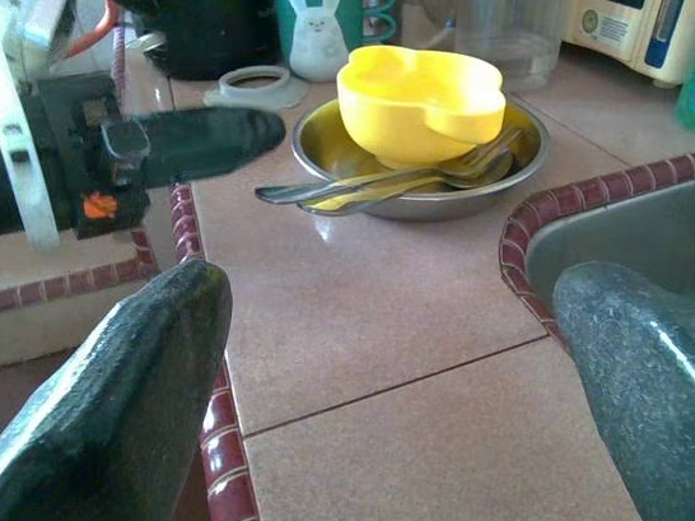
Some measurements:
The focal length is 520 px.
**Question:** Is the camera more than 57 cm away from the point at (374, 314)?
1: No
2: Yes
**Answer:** 1

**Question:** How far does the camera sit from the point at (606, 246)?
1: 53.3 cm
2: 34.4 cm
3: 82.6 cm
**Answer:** 2

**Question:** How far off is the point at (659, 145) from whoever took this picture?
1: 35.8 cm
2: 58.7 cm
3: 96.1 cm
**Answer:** 1

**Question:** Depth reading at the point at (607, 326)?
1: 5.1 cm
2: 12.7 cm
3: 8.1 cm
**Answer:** 3

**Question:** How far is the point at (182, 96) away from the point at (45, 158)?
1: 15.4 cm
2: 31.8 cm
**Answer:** 2

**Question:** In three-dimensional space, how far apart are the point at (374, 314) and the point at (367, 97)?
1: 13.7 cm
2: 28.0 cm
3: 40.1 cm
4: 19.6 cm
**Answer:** 1

